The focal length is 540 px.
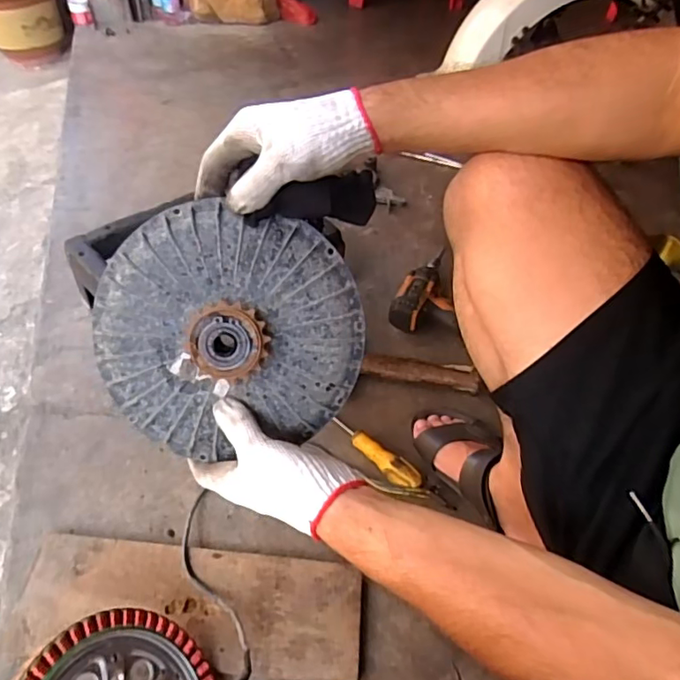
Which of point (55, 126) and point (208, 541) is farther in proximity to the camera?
point (55, 126)

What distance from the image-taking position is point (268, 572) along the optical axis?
2.092 feet

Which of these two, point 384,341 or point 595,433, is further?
point 384,341

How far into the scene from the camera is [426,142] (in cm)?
41.6

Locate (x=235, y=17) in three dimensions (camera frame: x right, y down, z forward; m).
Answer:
(-0.404, -1.246, 2.102)

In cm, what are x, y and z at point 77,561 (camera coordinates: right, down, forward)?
(-30.5, 25.7, 63.2)

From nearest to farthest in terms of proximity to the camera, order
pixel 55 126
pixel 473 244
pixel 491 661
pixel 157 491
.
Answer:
pixel 491 661, pixel 473 244, pixel 157 491, pixel 55 126

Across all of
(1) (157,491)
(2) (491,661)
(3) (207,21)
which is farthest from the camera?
(3) (207,21)

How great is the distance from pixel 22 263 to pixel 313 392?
884 millimetres

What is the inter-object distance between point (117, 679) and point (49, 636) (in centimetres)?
13.9

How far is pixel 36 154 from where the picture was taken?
1421 millimetres

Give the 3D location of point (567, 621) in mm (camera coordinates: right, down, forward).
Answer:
(125, 154, 299)

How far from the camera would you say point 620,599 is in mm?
313

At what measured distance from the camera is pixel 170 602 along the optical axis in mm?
609

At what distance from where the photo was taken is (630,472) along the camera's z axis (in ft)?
1.363

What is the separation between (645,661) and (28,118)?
1832mm

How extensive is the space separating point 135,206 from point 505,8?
827 millimetres

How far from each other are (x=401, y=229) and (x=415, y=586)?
90.8cm

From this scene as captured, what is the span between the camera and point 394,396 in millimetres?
849

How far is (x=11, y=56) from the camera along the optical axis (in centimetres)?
204.8

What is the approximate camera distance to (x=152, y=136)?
143.6 centimetres

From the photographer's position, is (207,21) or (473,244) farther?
(207,21)

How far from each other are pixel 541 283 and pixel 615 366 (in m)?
0.091
